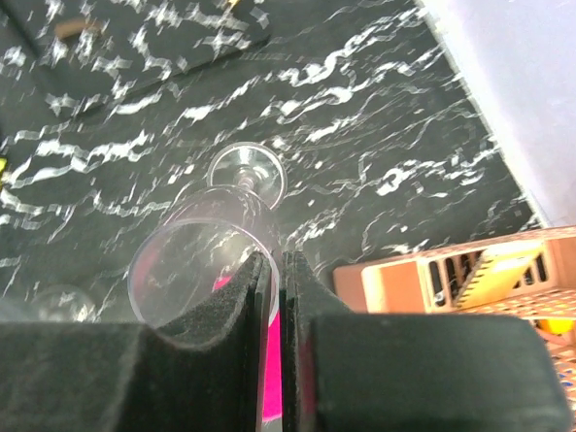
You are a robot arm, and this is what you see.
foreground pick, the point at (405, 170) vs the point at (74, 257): the point at (74, 257)
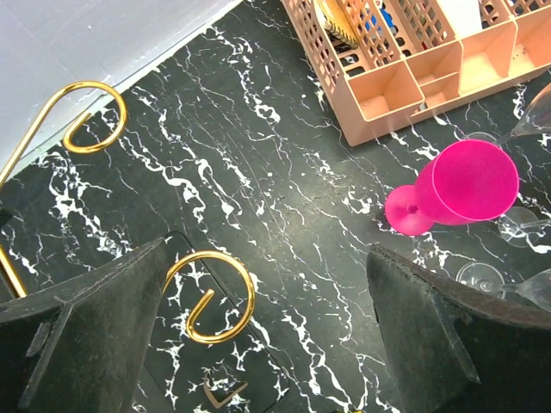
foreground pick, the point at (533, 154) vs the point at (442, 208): the point at (442, 208)
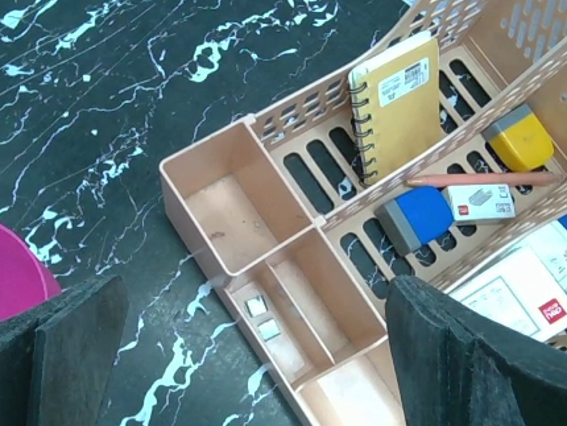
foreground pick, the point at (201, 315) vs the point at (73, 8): the point at (201, 315)
